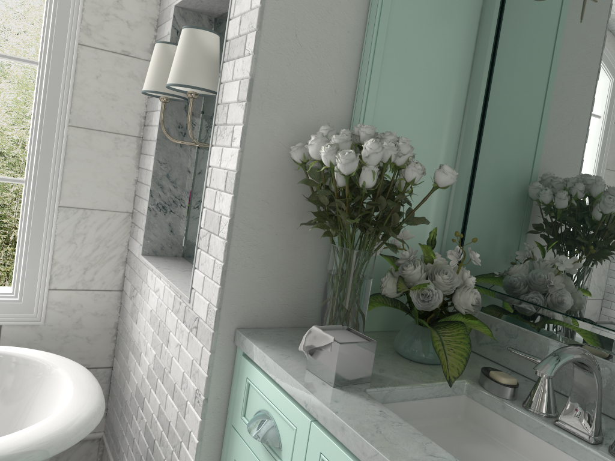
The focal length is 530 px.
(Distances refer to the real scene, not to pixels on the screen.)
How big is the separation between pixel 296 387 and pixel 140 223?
4.66 ft

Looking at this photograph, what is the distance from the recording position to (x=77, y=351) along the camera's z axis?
253 cm

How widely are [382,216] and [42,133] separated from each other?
1654 millimetres

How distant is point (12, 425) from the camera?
200 centimetres

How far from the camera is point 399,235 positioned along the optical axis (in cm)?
161

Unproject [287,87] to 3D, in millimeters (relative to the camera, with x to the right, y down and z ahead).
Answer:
(-59, -353, 1563)

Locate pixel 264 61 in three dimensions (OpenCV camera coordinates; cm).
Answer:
(-12, -42, 152)

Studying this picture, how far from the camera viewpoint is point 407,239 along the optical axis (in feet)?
5.33

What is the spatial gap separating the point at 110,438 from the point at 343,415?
1840mm

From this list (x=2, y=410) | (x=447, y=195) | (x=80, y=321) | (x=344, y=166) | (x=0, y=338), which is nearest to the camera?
(x=344, y=166)

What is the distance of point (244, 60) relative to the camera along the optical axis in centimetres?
155

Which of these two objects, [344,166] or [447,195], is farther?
[447,195]

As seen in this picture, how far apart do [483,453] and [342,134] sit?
0.86m

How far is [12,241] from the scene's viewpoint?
6866 millimetres

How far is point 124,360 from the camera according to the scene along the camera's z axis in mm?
2430

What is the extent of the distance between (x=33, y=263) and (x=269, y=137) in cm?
146

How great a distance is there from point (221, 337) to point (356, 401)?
0.52 m

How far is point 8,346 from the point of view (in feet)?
7.10

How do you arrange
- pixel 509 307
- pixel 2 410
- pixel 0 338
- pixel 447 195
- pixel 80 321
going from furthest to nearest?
pixel 80 321 → pixel 0 338 → pixel 2 410 → pixel 447 195 → pixel 509 307

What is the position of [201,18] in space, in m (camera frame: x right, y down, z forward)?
(-0.47, -0.83, 2.34)

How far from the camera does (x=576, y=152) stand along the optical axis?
1483 millimetres

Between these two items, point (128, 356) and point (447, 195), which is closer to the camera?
point (447, 195)

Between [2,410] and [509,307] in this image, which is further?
[2,410]
